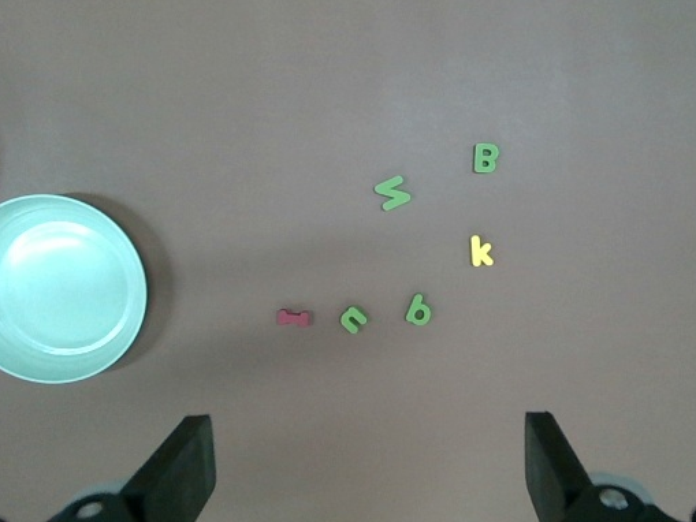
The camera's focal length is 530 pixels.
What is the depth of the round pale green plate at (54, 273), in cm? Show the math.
True span ≈ 19.7 cm
Opposite edges: (56, 196), (56, 383)
Span in pixels = 383 - 196 = 187 px
Distance from the camera = focal length × true span / span in pixels = 530 × 19.7 / 187 = 55.8 cm
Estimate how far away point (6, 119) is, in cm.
54.8
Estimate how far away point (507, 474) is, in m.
0.605
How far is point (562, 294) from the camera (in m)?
0.587
